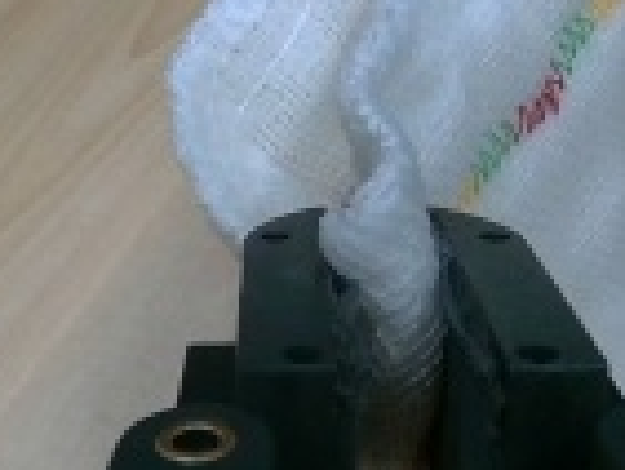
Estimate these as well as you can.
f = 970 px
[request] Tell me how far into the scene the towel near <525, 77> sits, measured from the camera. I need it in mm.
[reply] 120
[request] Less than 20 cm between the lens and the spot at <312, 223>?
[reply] Yes.
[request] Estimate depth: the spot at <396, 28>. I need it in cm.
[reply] 10.8
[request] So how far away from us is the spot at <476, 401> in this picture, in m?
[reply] 0.085
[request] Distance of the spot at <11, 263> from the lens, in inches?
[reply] 8.7
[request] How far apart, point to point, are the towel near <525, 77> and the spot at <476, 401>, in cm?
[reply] 5.0
